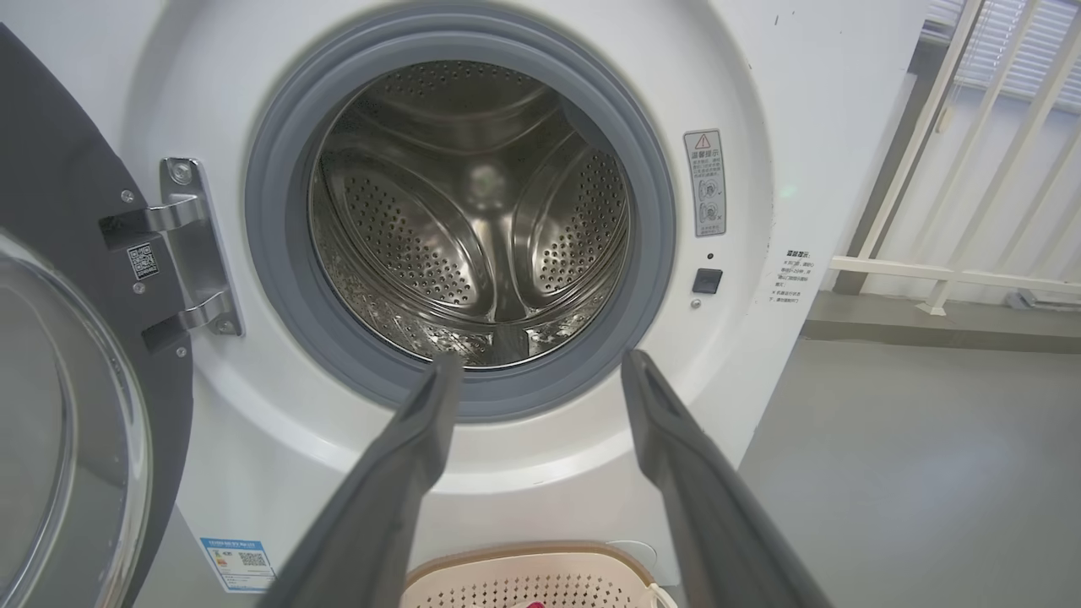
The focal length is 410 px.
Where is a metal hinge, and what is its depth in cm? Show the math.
Location: (181, 218)
Opposite edges: (163, 159), (204, 325)
Span in the image = sqrt((204 - 163)^2 + (325 - 159)^2) = 171 px
True span ≈ 11.9 cm
Distance from the camera = focal length * true span / span in the image = 410 * 11.9 / 171 = 28.5 cm
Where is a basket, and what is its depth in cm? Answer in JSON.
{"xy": [568, 575], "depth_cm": 46.4}
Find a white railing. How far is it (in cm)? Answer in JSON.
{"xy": [955, 273], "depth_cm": 133.4}
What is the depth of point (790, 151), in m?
0.29
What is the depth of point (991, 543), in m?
0.64
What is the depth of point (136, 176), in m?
0.27
